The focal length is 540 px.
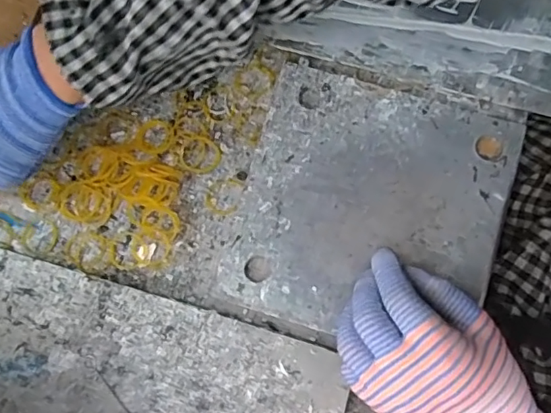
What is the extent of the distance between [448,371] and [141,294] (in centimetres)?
21.6

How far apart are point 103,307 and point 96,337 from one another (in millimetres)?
22

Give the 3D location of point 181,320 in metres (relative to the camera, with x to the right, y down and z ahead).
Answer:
(-0.068, 0.083, 0.388)

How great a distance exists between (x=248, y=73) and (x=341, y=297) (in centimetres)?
19.3

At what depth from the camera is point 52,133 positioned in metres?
0.346

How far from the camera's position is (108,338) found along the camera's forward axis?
0.383 m

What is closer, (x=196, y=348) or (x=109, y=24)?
(x=109, y=24)

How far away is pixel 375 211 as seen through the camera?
0.408m

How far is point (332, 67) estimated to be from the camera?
1.420ft

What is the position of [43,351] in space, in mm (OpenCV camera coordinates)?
(-168, 105, 380)

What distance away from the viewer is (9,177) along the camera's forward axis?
356 millimetres

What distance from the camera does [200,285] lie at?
40.4 centimetres

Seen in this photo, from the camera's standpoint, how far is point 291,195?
0.410 metres

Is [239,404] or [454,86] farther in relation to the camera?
[454,86]

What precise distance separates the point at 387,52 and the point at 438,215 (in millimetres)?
136

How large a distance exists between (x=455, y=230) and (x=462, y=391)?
12.2cm

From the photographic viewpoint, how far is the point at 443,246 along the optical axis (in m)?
0.403

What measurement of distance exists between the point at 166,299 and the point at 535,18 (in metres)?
0.362

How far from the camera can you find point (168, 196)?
0.415 metres

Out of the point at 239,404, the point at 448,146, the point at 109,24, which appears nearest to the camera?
the point at 109,24

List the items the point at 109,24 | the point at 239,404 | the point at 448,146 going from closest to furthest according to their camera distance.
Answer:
the point at 109,24
the point at 239,404
the point at 448,146

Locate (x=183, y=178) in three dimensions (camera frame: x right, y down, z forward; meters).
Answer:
(-0.072, -0.022, 0.418)

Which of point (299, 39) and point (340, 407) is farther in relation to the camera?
point (299, 39)
